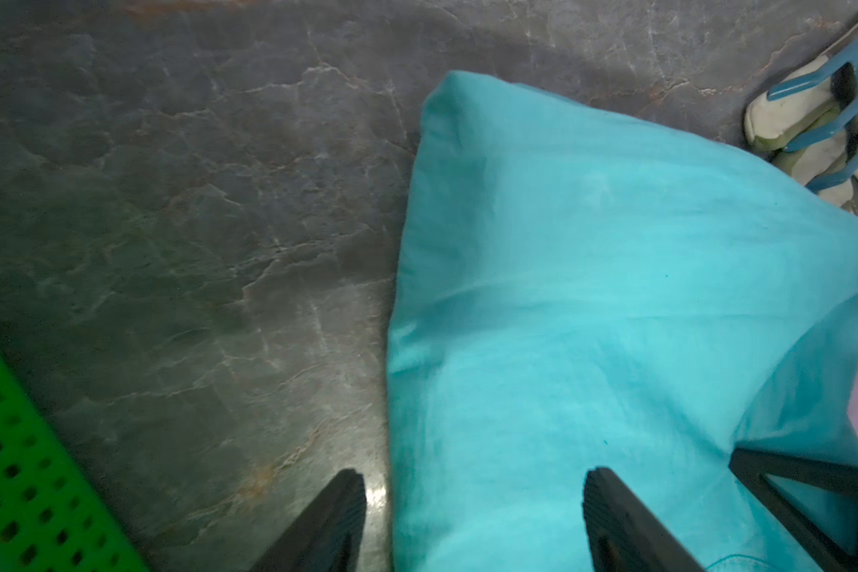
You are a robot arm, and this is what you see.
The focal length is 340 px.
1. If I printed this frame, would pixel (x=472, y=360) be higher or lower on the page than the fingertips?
Higher.
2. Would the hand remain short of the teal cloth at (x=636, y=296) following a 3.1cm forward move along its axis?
Yes.
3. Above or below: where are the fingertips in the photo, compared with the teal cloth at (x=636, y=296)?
Below.
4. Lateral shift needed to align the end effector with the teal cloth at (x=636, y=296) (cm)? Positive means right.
6.8
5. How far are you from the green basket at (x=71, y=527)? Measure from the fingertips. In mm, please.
132
